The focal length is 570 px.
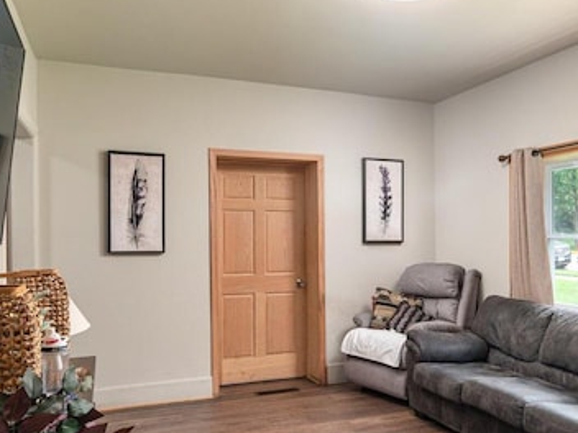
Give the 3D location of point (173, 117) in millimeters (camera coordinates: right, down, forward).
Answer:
(-923, -803, 4933)

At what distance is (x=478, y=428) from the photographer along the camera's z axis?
3385mm

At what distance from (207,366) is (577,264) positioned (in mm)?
3102

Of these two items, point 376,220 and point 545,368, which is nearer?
point 545,368

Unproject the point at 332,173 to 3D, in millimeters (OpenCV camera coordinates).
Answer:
(419, -400, 5353)

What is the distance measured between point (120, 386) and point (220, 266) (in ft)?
4.11

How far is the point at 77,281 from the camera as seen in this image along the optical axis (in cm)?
464

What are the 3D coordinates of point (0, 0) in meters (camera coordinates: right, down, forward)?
(-0.86, -0.65, 1.92)

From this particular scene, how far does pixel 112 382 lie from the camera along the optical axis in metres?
4.68

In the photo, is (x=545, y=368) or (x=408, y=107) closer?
(x=545, y=368)

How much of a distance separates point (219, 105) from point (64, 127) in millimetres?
1195

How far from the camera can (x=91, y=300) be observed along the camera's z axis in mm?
4657

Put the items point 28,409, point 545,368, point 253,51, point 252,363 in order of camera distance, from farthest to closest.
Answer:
1. point 252,363
2. point 253,51
3. point 545,368
4. point 28,409

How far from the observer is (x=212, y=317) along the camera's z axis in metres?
4.94

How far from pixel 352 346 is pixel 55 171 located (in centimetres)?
275

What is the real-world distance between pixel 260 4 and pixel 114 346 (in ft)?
9.37

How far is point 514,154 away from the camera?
4318mm

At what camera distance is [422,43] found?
13.0 ft

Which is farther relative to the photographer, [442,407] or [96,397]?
[96,397]

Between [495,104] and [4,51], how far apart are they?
3.84 metres

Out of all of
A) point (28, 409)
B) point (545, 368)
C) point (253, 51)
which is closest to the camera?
point (28, 409)

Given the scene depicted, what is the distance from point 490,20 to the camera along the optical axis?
11.5ft

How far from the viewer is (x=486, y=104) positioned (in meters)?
4.84
